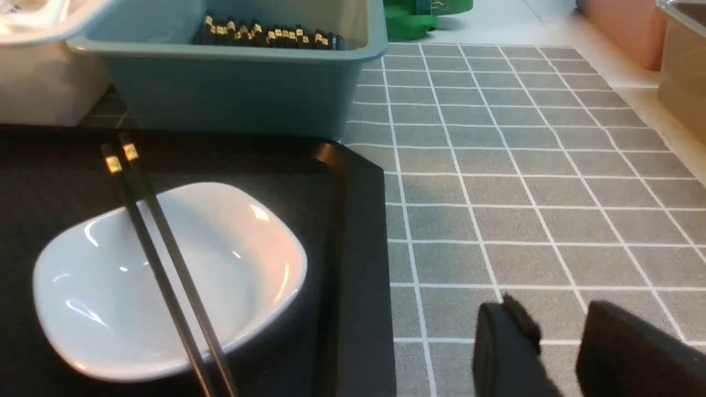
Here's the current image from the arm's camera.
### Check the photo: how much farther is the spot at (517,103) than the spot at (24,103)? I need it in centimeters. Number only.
12.4

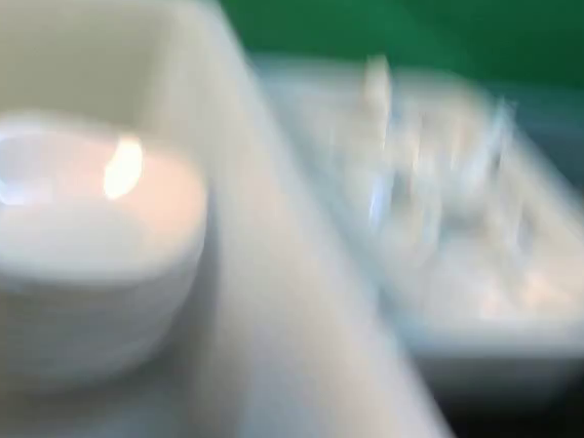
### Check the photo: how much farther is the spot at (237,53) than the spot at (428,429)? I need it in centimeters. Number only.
23.1

